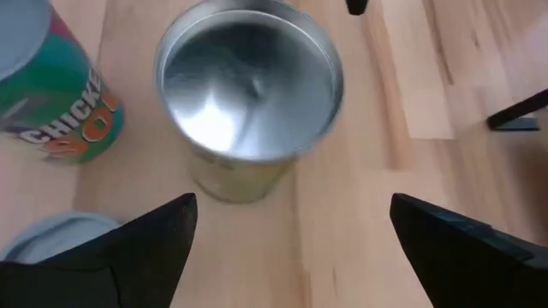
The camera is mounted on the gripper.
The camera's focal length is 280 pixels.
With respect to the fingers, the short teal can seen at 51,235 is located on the left.
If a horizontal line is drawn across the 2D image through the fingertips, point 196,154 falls above it.
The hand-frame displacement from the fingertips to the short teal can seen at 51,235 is 11.5 cm left, 2.5 cm down and 1.2 cm forward.
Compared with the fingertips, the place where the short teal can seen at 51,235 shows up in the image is lower.
